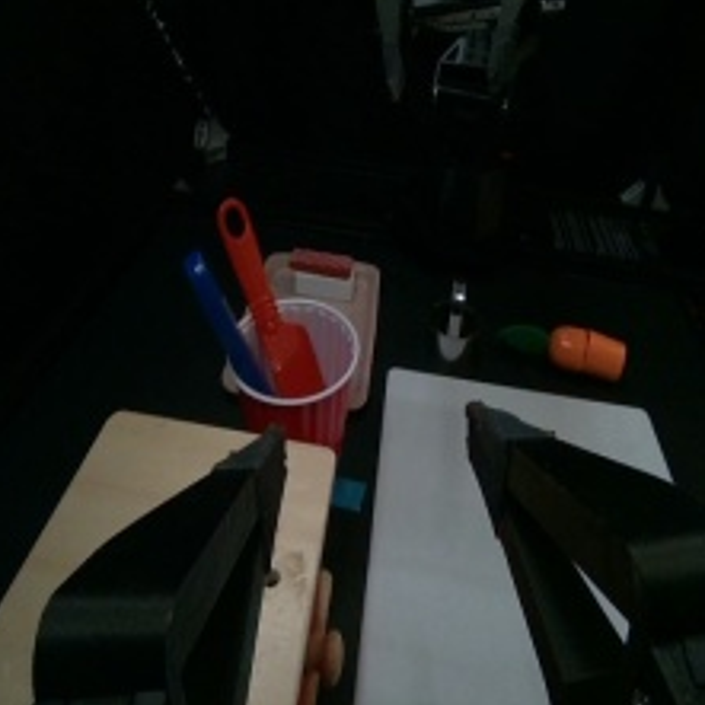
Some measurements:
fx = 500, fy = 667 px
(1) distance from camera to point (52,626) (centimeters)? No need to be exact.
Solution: About 7 centimeters
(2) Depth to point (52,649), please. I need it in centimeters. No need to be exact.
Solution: About 7 centimeters
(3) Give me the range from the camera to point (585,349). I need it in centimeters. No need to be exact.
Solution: About 48 centimeters
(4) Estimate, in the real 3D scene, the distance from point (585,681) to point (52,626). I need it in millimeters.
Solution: About 96 millimeters
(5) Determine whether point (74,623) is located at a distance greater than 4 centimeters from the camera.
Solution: Yes
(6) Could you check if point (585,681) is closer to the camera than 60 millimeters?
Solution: No
